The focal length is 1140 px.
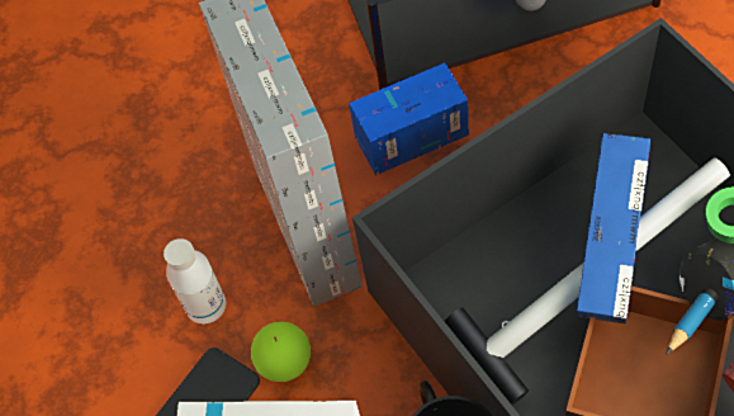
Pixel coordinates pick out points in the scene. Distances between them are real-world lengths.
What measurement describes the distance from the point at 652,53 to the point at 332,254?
0.415 m

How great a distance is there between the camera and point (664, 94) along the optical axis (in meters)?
1.278

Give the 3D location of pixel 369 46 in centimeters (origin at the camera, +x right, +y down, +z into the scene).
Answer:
(0.3, -20.1, 142.4)

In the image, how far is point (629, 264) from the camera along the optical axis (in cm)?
114.3

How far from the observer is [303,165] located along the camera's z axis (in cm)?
102.7

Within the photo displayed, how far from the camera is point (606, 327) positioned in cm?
121.5

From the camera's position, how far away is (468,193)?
1224 mm

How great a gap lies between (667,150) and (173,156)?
1.918ft

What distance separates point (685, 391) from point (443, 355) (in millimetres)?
265

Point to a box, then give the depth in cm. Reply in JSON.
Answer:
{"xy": [614, 228], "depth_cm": 115.5}

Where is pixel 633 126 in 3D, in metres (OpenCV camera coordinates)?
(0.314, -0.096, 1.338)

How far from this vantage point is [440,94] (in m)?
1.299

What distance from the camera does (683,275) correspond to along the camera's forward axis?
115.2 cm

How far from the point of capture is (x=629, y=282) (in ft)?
3.737

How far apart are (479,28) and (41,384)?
26.16 inches

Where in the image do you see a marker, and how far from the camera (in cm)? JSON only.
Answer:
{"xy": [692, 318], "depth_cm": 109.8}
